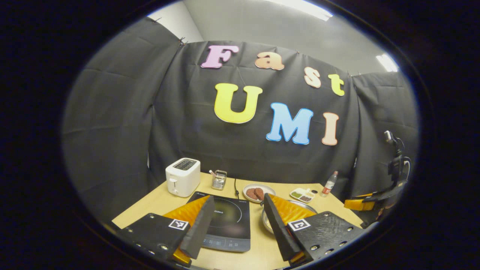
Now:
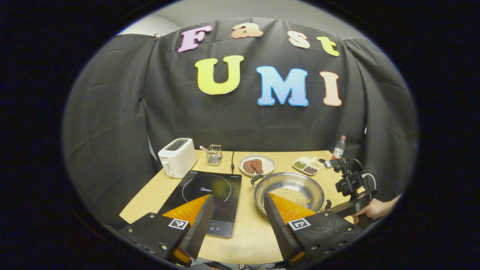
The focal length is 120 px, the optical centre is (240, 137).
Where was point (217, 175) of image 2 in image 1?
[225, 199]
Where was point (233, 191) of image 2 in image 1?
[243, 214]
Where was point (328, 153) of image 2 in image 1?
[320, 185]
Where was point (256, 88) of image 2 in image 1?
[267, 123]
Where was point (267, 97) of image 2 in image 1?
[275, 133]
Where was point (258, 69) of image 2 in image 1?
[272, 104]
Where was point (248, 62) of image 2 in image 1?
[265, 96]
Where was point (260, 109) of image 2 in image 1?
[267, 143]
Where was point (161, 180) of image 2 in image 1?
[161, 195]
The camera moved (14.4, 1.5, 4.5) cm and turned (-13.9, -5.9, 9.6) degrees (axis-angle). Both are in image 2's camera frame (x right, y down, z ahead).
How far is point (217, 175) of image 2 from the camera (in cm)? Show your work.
Same point in image 1: (225, 199)
Lens distortion: too large to triangulate
Estimated depth ≈ 55.0 cm
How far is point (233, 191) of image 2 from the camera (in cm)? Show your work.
Same point in image 1: (243, 214)
Lens distortion: too large to triangulate
Estimated depth ≈ 44.9 cm
